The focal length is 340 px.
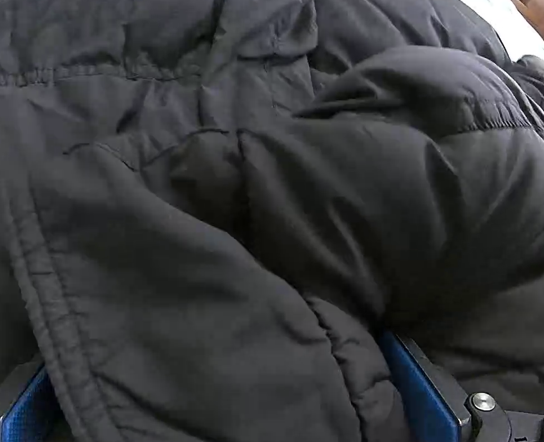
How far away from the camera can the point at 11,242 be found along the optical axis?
6.3 cm

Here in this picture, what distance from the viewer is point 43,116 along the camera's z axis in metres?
0.094

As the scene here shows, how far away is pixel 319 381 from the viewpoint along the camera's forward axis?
0.069 m

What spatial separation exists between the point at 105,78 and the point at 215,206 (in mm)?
72

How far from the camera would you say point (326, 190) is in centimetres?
8.6

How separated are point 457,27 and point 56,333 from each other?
0.792ft

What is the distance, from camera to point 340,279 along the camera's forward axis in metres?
0.085

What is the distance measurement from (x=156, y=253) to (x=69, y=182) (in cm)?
2.8

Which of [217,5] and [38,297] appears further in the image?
[217,5]

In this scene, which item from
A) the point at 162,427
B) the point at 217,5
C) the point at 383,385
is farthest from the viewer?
the point at 217,5

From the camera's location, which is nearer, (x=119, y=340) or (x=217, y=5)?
(x=119, y=340)

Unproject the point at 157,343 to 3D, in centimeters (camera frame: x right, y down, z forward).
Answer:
(-2.3, 2.6, 6.5)

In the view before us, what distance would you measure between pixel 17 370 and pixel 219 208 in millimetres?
73

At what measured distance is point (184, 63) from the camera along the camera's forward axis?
0.403 ft

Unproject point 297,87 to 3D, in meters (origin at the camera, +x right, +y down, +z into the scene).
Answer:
(0.011, -0.054, 0.131)

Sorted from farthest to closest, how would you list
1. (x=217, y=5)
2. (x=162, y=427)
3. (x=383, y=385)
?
1. (x=217, y=5)
2. (x=383, y=385)
3. (x=162, y=427)

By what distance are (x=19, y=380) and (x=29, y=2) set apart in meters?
0.159

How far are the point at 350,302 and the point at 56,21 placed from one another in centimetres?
16.1

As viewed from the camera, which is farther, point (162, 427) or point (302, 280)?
point (302, 280)

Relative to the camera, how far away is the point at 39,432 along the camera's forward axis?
0.194 feet

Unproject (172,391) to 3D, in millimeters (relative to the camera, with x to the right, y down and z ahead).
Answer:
(-19, 34, 61)

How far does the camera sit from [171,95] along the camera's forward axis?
0.375 ft

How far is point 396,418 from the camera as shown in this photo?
0.248 feet
